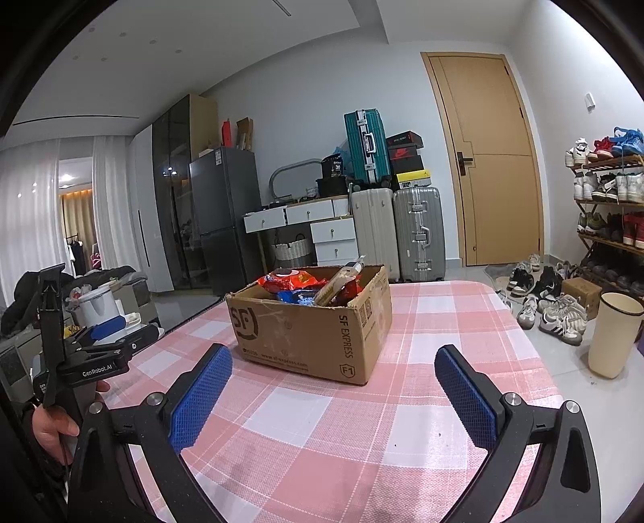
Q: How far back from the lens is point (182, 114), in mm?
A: 2152 mm
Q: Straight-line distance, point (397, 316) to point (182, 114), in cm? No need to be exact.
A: 339 cm
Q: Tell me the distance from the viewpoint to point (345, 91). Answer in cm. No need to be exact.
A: 212 cm
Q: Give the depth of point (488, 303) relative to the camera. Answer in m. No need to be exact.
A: 0.42 m
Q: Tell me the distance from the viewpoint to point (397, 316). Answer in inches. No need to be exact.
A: 18 in
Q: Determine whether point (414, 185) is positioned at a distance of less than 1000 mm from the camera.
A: no
